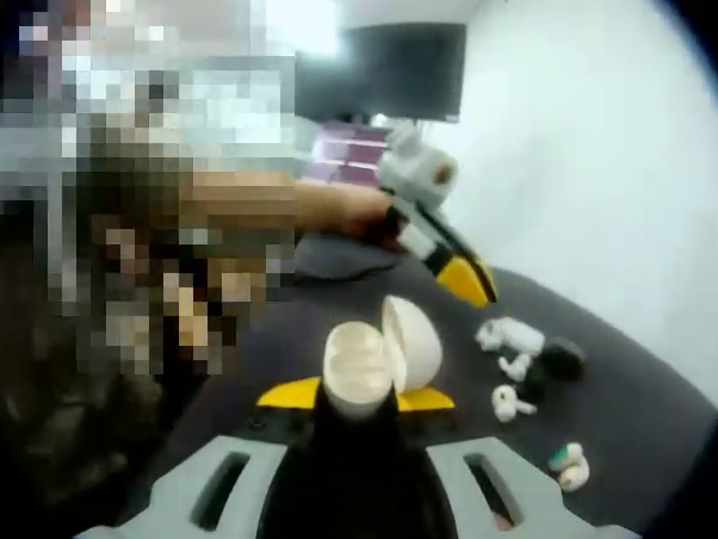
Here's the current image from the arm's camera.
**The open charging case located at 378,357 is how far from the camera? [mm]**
Somewhere near 108 mm.

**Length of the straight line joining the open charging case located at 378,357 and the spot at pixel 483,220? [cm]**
Best guess: 100.9 cm.

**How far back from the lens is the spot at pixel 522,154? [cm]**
The spot at pixel 522,154 sits about 68.0 cm away.

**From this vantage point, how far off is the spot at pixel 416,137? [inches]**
I'd estimate 8.8 in.

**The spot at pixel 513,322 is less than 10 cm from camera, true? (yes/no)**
No.

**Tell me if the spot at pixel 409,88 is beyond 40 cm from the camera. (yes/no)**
Yes.

